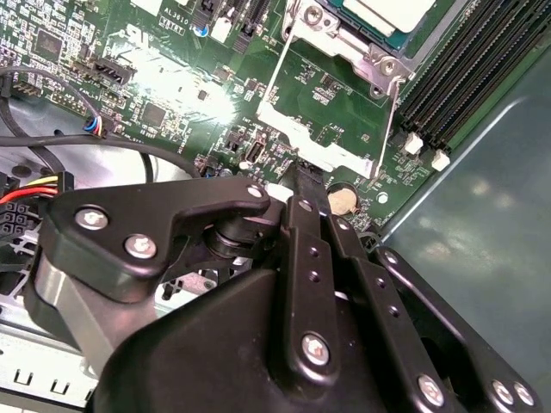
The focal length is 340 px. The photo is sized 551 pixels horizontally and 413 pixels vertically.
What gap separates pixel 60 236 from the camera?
65mm

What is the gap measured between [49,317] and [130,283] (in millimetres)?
27

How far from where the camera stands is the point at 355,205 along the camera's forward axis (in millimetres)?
218

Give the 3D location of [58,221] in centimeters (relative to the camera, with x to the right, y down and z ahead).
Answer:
(-4.3, 0.3, 6.7)

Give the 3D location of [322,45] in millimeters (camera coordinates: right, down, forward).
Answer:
(23, -77, 165)

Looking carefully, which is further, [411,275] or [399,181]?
[399,181]

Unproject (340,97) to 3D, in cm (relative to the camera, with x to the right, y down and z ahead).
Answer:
(3.6, -5.9, 18.7)

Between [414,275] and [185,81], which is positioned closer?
[414,275]

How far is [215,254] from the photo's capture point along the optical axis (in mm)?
111

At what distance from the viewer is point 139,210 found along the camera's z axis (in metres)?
0.081

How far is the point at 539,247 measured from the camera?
202 mm

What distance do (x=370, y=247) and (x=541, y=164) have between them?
10.7 cm

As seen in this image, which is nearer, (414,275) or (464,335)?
(464,335)

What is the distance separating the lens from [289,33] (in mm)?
164

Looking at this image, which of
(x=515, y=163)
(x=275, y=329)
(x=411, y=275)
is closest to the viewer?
(x=275, y=329)

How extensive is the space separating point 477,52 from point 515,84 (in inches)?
1.24

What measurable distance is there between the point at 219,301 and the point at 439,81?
0.564ft

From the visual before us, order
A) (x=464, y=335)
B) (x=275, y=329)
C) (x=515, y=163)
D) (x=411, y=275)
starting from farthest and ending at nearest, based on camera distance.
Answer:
(x=515, y=163) > (x=411, y=275) > (x=464, y=335) > (x=275, y=329)

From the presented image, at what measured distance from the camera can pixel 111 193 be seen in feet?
0.266

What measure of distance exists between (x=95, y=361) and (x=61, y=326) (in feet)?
0.061

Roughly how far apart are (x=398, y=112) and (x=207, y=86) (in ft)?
0.348

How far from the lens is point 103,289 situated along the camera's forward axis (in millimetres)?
67

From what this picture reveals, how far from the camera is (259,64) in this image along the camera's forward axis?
0.177 meters
